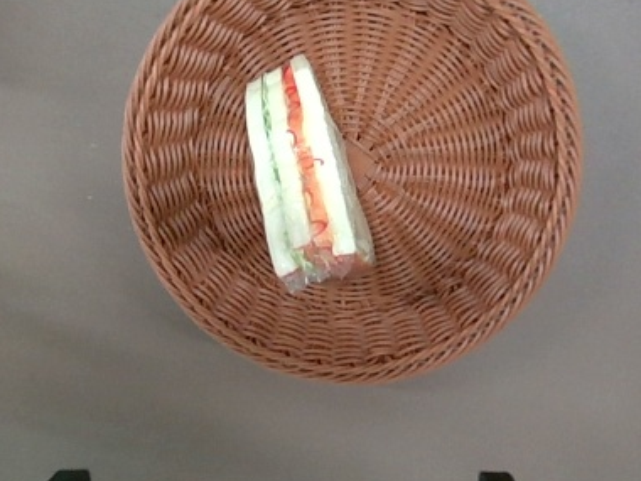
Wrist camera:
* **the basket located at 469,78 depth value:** 44.2 cm.
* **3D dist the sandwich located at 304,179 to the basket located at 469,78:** 14.6 cm.
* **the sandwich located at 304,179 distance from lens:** 38.0 cm.
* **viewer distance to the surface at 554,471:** 51.8 cm.
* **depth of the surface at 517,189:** 44.7 cm.
